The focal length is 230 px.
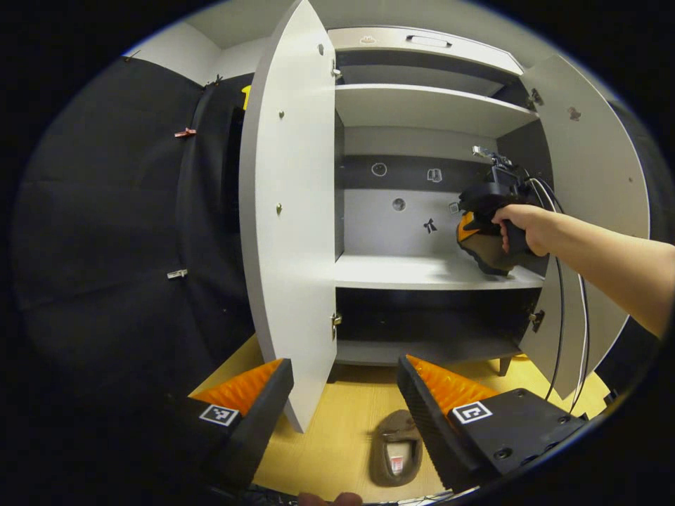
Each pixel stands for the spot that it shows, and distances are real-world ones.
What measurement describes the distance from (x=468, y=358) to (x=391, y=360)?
17.9 cm

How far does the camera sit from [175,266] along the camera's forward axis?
76.6cm

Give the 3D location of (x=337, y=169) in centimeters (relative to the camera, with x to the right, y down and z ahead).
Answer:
(-0.2, -21.1, 46.9)

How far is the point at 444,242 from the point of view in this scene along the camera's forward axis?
63.3 centimetres

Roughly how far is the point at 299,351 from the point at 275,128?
10.47 inches

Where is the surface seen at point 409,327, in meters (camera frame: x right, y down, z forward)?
(0.190, 0.225, 0.543)

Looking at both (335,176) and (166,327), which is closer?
(335,176)

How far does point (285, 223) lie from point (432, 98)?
0.477 metres

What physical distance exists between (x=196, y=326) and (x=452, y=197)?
3.902 feet

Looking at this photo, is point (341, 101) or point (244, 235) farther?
point (341, 101)

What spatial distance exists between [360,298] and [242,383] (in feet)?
1.958

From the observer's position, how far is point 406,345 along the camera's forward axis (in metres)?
0.465

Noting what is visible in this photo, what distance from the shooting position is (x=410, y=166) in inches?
23.72

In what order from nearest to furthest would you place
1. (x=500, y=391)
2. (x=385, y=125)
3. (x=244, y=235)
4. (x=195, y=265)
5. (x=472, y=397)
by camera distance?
(x=472, y=397)
(x=244, y=235)
(x=500, y=391)
(x=385, y=125)
(x=195, y=265)

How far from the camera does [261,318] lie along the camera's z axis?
17.1 cm

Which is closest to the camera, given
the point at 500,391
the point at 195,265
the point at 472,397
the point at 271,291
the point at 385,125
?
the point at 472,397

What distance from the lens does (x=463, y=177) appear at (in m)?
0.580

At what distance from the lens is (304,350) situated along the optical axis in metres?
0.257

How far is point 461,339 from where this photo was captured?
1.505 feet

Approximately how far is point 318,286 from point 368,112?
1.685 ft

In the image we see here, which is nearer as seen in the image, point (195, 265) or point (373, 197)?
point (373, 197)

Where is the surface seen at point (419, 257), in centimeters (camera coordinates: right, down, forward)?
(22.9, 1.4, 59.9)

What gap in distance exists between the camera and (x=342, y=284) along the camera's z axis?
415mm
